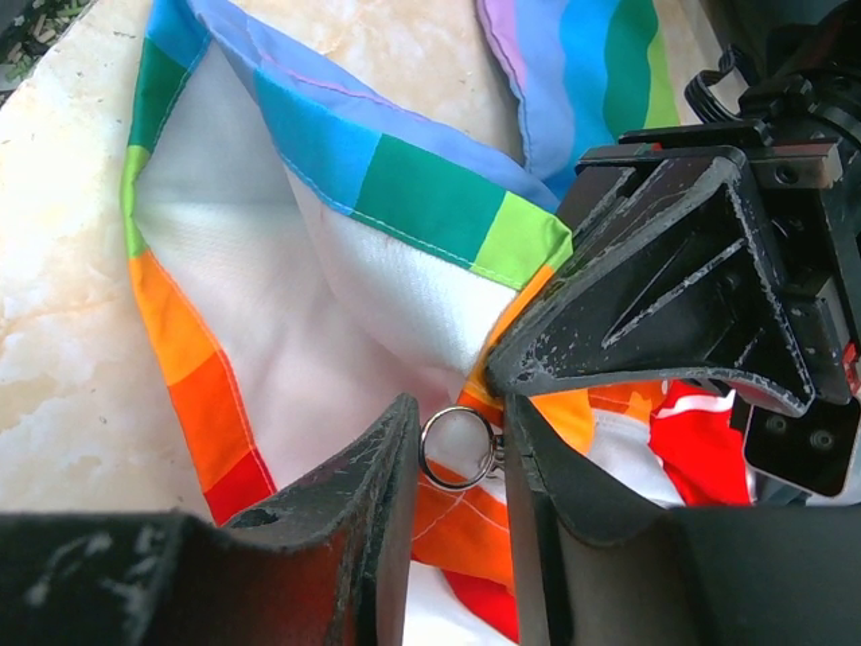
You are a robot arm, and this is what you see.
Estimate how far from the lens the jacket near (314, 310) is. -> 21.8 centimetres
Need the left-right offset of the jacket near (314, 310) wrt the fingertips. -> 5.8 centimetres left
